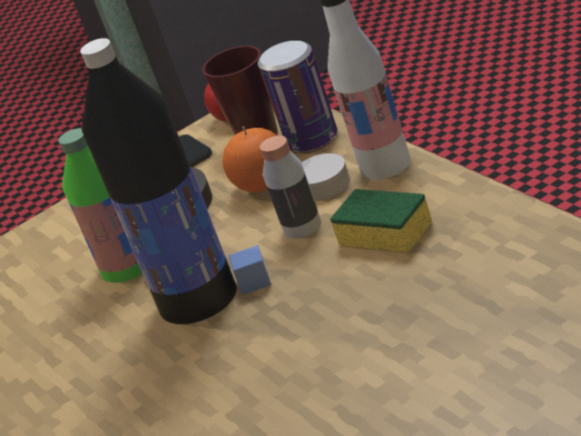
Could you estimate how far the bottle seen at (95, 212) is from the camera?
approx. 1.62 meters
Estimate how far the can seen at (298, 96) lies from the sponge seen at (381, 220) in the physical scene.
approx. 0.26 meters
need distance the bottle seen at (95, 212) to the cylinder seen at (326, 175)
approx. 0.26 meters
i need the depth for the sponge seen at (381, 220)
approx. 1.55 meters
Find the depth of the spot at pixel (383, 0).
approx. 3.70 meters
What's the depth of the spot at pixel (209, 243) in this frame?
approx. 1.54 meters
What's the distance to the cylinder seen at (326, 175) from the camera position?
approx. 1.69 meters
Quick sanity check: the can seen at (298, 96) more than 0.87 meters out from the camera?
yes
